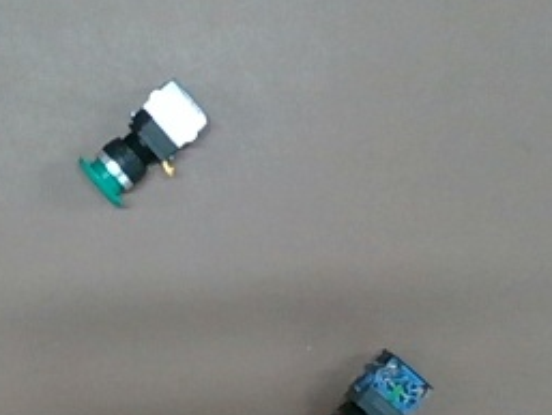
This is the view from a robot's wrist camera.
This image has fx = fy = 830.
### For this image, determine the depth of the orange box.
Can't see any orange box.

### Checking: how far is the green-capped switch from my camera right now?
Around 0.501 m.

